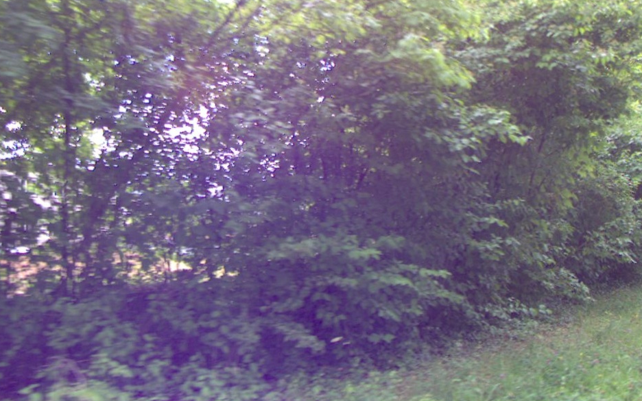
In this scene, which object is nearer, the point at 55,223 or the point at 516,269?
the point at 55,223

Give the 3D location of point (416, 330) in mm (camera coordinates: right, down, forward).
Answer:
(1004, 1362, 7690)

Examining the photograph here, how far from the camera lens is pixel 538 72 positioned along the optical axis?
7.72 m

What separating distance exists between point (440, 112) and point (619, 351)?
2793 mm

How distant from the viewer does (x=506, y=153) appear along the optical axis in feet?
26.9

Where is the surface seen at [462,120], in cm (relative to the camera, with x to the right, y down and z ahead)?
(120, -66, 636)

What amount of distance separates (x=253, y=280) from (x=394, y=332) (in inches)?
104

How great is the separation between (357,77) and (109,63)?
2.46m

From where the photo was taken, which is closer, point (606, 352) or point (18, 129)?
point (18, 129)

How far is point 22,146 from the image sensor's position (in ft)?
18.1

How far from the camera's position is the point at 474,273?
8.75 metres

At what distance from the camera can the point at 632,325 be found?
891 centimetres

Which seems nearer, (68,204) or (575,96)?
(68,204)

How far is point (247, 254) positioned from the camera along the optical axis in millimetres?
5439

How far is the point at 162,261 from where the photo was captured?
21.0 ft

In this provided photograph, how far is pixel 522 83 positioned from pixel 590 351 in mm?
2685

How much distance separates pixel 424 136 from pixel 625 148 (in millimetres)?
9145

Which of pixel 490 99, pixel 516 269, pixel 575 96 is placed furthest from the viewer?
pixel 516 269

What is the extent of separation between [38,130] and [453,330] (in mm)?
5179

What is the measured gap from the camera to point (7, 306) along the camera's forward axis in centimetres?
442

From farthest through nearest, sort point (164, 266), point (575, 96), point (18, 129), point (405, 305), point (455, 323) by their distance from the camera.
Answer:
point (455, 323)
point (575, 96)
point (405, 305)
point (164, 266)
point (18, 129)

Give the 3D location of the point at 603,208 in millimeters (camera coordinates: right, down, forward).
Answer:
(4803, 151, 13087)

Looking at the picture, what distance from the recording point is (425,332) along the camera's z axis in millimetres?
8172
